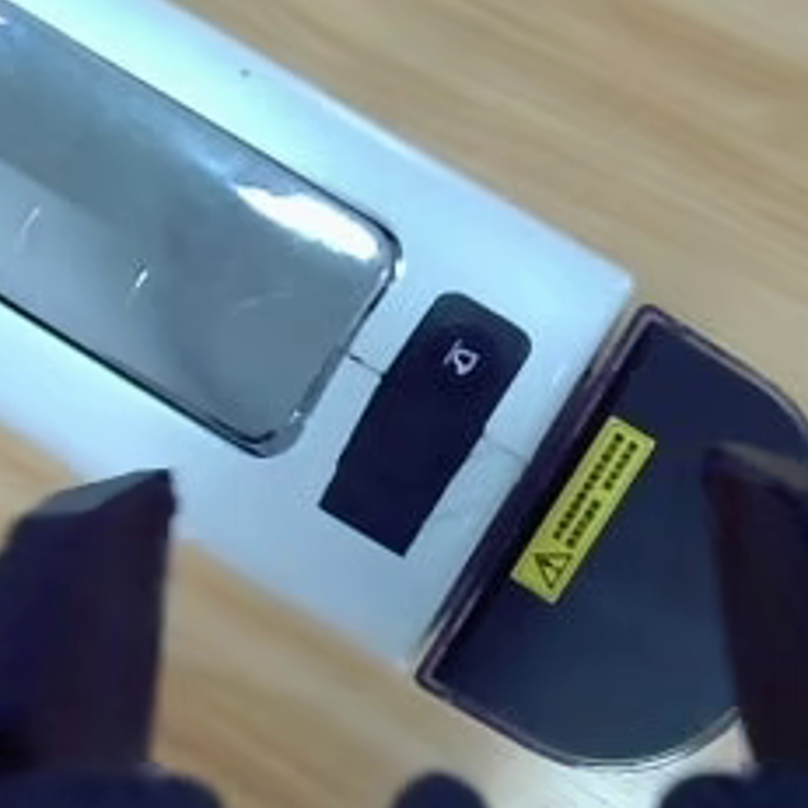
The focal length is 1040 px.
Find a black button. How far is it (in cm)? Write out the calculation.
Location: (431, 404)
Edges: (357, 530), (489, 311)
Span in the image = √((489 - 357)² + (530 - 311)²) = 256 px
Actual span ≈ 4.8 cm
Depth = focal length · actual span / span in the image = 1040 · 4.8 / 256 = 19.5 cm
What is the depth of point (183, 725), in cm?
41.8
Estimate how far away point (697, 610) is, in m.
0.241
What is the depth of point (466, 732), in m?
0.410
